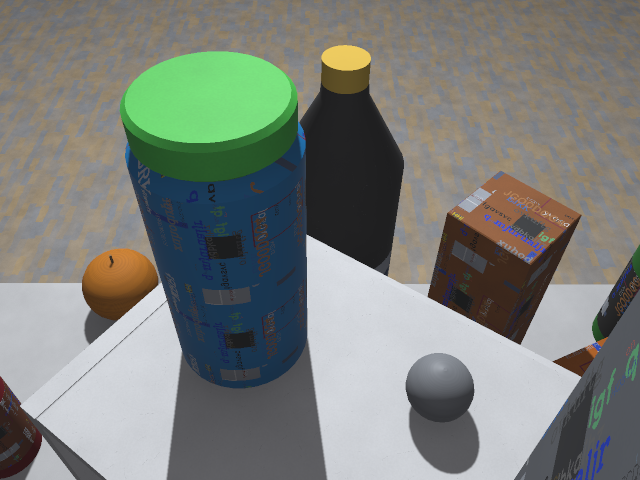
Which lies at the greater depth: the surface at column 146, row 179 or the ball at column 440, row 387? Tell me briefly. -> The more distant is the ball at column 440, row 387.
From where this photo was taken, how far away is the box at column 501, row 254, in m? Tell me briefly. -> 0.416 metres.
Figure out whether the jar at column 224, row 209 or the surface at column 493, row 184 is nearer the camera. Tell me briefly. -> Going with the jar at column 224, row 209.
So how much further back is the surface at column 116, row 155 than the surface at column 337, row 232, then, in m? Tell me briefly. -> The surface at column 116, row 155 is farther by 1.358 metres.
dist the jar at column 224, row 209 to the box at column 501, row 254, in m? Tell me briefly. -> Around 0.284 metres, point to point.
